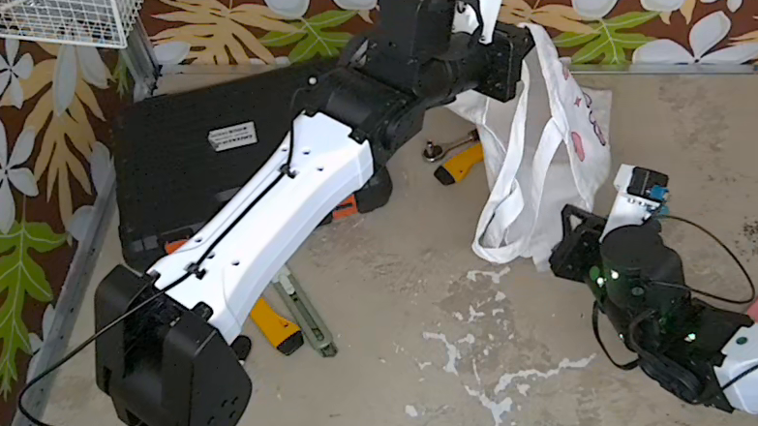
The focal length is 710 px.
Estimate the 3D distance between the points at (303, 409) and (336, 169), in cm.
47.3
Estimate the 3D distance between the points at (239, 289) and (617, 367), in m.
0.423
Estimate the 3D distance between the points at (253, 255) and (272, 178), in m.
0.061
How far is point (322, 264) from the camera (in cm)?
99.8
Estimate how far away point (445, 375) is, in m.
0.902
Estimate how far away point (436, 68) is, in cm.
64.1
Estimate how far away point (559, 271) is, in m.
0.760
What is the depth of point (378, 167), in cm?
57.8
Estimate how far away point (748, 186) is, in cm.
108.1
